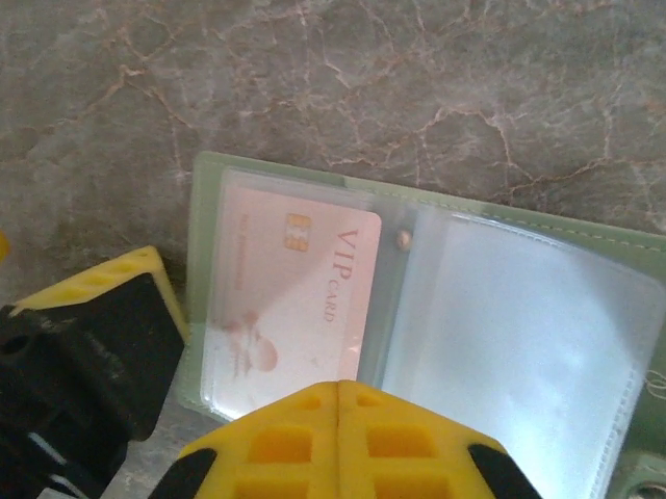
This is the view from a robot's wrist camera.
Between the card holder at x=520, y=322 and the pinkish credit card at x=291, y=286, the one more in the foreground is the card holder.
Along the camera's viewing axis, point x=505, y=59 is eleven centimetres out.
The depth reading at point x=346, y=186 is thirteen centimetres.
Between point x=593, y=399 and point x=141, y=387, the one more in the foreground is point x=593, y=399.
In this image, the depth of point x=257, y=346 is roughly sixteen centimetres.
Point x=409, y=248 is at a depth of thirteen centimetres.
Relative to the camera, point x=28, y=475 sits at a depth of twelve centimetres.
